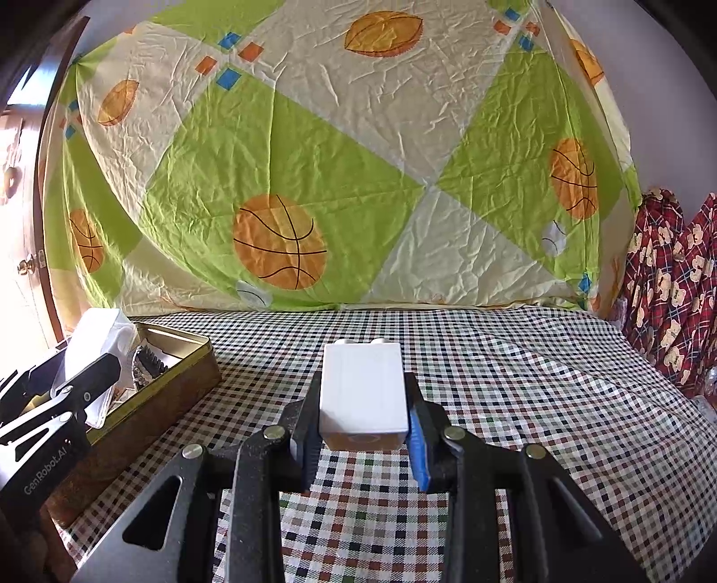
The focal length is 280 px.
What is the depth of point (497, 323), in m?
0.404
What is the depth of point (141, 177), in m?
0.350
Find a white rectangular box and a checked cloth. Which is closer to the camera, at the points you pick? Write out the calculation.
White rectangular box: at (362, 403), depth ~ 9.4 cm
Checked cloth: at (556, 379), depth ~ 26.3 cm
Compare the depths: 9.4 < 26.3
Closer: white rectangular box
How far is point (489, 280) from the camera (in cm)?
43.6
